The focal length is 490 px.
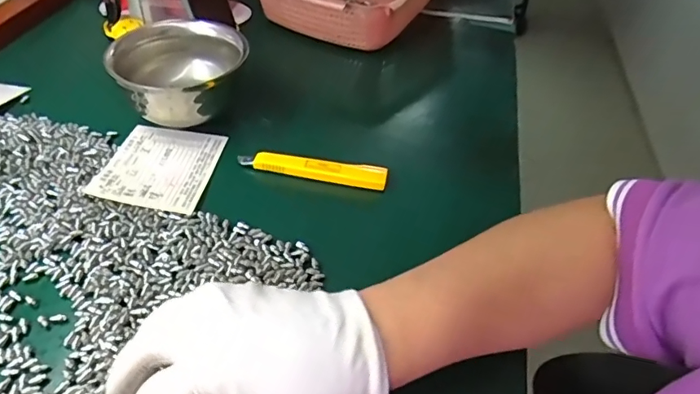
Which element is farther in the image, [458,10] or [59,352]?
[458,10]

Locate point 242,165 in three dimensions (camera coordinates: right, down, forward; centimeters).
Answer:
(-9.5, -2.7, 42.3)

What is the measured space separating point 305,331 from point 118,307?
0.152 metres

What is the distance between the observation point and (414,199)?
1.363 feet

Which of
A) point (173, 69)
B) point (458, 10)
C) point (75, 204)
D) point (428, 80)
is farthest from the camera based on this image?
point (458, 10)

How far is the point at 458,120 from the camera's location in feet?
1.616

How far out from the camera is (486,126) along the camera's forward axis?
0.483 meters

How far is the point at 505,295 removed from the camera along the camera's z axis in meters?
0.283

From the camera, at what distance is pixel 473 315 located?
271 mm

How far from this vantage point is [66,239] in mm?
340

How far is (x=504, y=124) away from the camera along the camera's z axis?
1.584ft

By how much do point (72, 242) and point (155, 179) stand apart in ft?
0.277

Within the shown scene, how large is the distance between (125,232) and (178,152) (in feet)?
0.345

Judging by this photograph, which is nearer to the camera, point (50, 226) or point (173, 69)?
point (50, 226)

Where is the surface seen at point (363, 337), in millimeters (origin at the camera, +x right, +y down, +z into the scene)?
(5, 66, 230)

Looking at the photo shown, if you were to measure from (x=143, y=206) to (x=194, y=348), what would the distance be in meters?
0.190

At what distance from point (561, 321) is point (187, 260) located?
0.243 m

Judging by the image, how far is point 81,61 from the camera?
669mm

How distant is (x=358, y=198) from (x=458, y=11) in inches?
15.29

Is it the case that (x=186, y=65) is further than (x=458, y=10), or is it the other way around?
(x=458, y=10)

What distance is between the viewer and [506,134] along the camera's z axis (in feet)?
1.546

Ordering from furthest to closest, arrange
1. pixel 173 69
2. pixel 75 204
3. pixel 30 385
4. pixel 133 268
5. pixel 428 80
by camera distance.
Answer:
pixel 428 80
pixel 173 69
pixel 75 204
pixel 133 268
pixel 30 385

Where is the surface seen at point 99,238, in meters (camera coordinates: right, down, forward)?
(-0.185, 0.030, 0.341)
